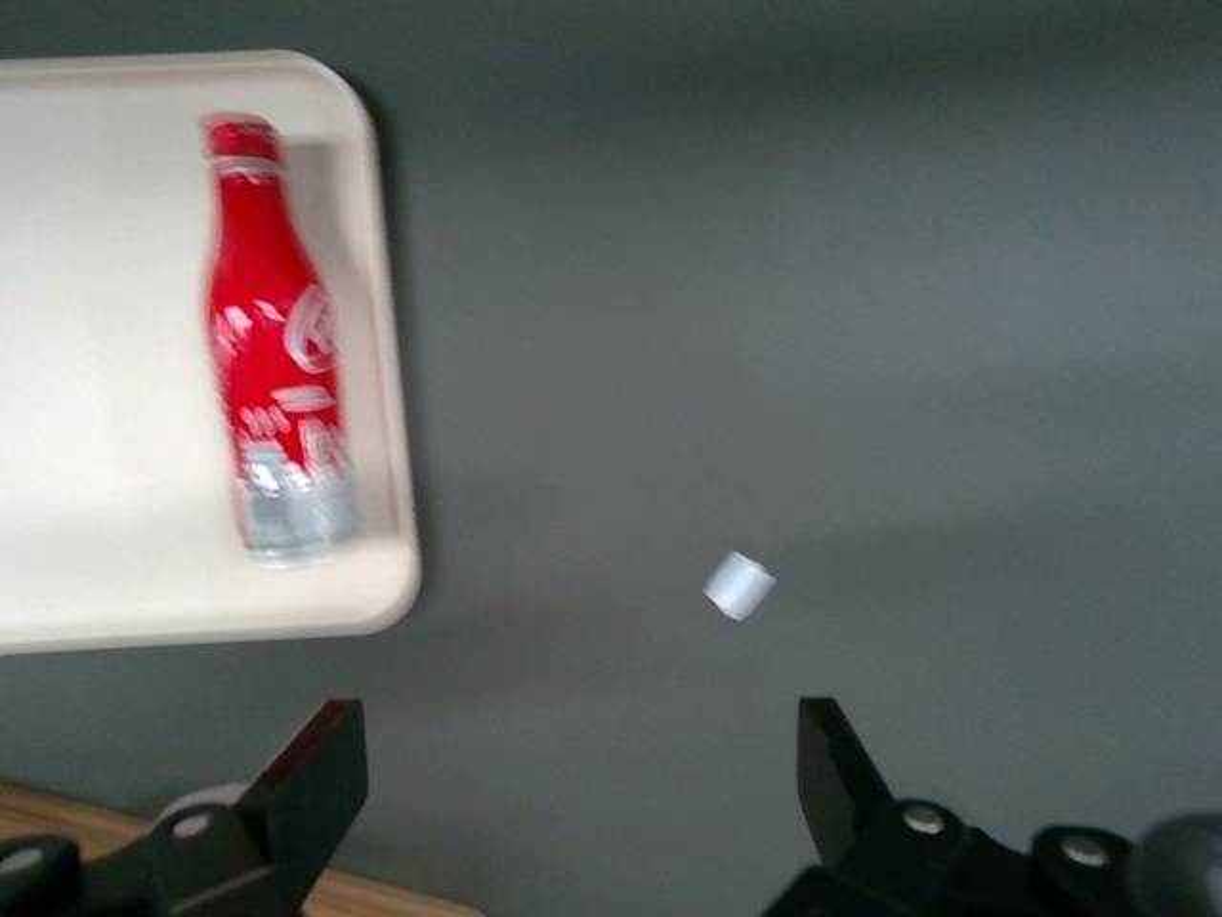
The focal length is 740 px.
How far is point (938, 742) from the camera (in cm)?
40.3
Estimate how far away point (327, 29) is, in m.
0.333
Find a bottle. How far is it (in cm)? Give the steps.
Pixel: (279, 346)
Edge pixels: (244, 119), (299, 555)
Apparent span = √((299 − 244)² + (555 − 119)²) = 439 px
Actual span ≈ 19.6 cm
Depth = focal length × actual span / apparent span = 740 × 19.6 / 439 = 33.0 cm
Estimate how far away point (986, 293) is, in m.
0.363
